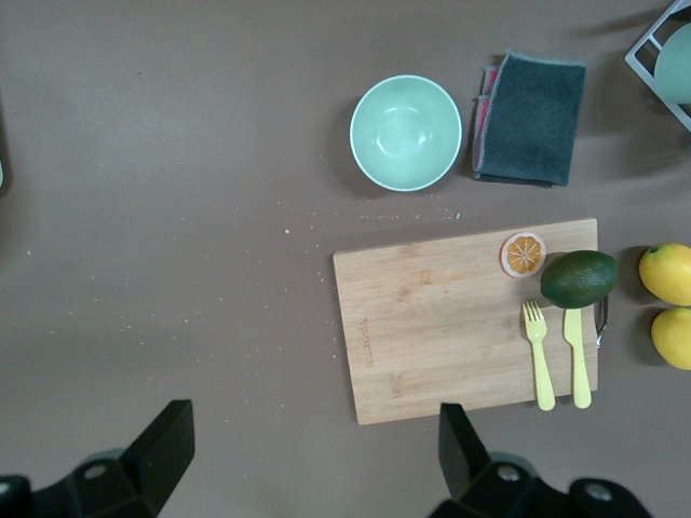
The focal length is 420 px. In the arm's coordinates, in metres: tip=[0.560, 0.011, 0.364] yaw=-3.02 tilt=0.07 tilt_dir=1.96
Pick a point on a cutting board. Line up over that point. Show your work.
Cutting board: pixel (454, 324)
Where the gripper would land: (330, 254)
Gap right in the picture ≈ 0.155 m
Gap up in the picture ≈ -0.090 m
Picture right, in the arm's axes = (cos(yaw), sin(yaw)) = (cos(-3.02), sin(-3.02)) = (-0.993, -0.121)
Picture up, in the arm's axes = (-sin(yaw), cos(yaw)) = (0.121, -0.993)
Move = gap right × picture right + gap up × picture up = 0.155 × (-0.993, -0.121) + (-0.090) × (0.121, -0.993) = (-0.165, 0.071) m
New position = tip + move = (0.560, 0.011) + (-0.165, 0.071) = (0.395, 0.082) m
Distance to move = √((-0.165)² + 0.071²) = 0.180 m
Lined up already (within 0.02 m)? 0.180 ≥ 0.02, so no
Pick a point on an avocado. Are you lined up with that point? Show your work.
Avocado: pixel (579, 278)
Where the gripper would land: (330, 254)
Gap right in the picture ≈ 0.276 m
Gap up in the picture ≈ -0.019 m
Picture right, in the arm's axes = (cos(yaw), sin(yaw)) = (cos(-3.02), sin(-3.02)) = (-0.993, -0.121)
Picture up, in the arm's axes = (-sin(yaw), cos(yaw)) = (0.121, -0.993)
Move = gap right × picture right + gap up × picture up = 0.276 × (-0.993, -0.121) + (-0.019) × (0.121, -0.993) = (-0.276, -0.015) m
New position = tip + move = (0.560, 0.011) + (-0.276, -0.015) = (0.284, -0.004) m
Distance to move = √((-0.276)² + (-0.015)²) = 0.276 m
Lined up (within 0.02 m)? 0.276 ≥ 0.02, so no
